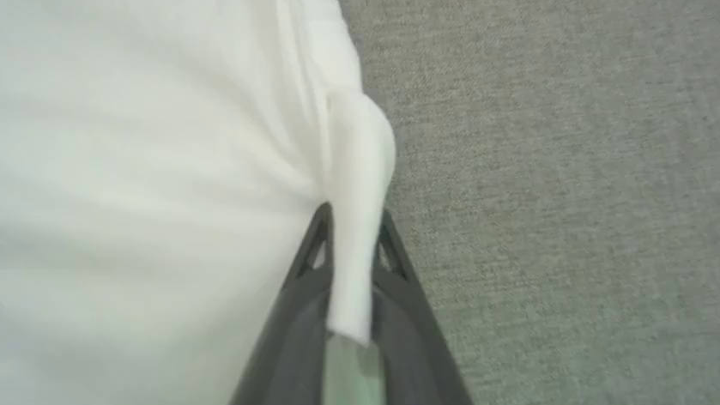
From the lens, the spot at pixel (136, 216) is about 12.2 centimetres away.
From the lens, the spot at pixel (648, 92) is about 12.7 centimetres away.
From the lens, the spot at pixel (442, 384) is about 6.1 centimetres away.
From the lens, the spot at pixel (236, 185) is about 12.2 centimetres away.
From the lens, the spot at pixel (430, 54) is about 13.1 centimetres away.
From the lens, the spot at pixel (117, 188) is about 12.4 centimetres away.
